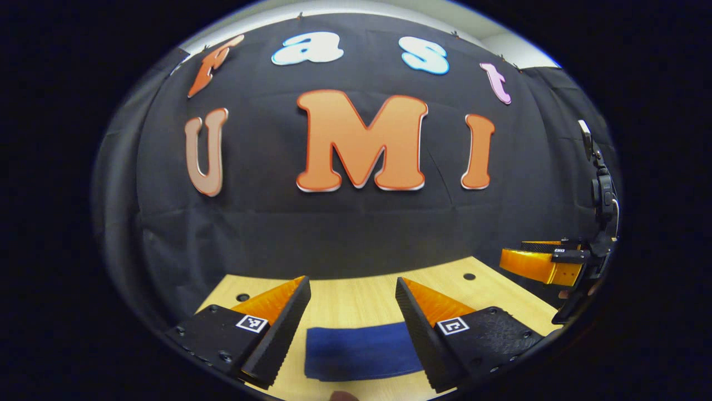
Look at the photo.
What distance separates the surface at column 391, row 330 from the camera?
a) 16.9 centimeters b) 35.2 centimeters
b
Which of the surface at column 267, row 294 or the surface at column 408, row 141 is the shorter distance from the camera?
a) the surface at column 267, row 294 b) the surface at column 408, row 141
a
How far does the camera sit from the surface at column 430, row 167?
a) 51.8 centimeters b) 90.0 centimeters
a
How far from the camera would you say the surface at column 428, row 313 is?
a) 81.2 centimeters b) 37.4 centimeters c) 17.2 centimeters d) 7.9 centimeters
d
Tell me the distance from the camera to the surface at column 320, row 103.
a) 40.6 centimeters b) 21.8 centimeters
a
